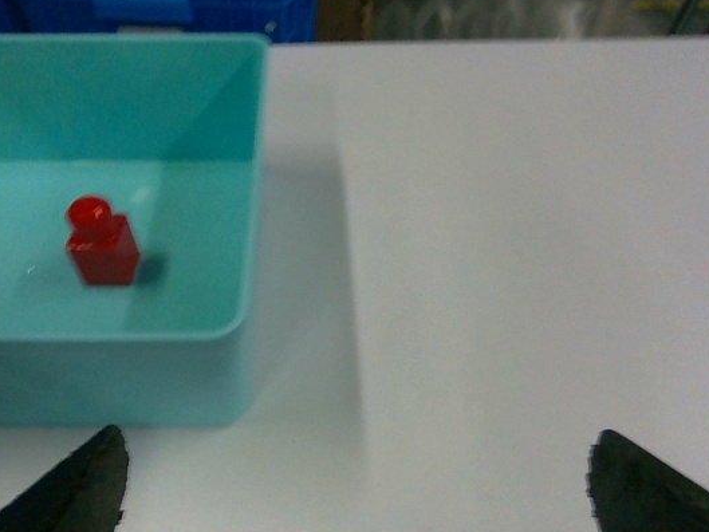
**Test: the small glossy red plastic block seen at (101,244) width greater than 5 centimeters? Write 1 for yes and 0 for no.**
0

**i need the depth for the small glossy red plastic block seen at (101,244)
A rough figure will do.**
0.31 meters

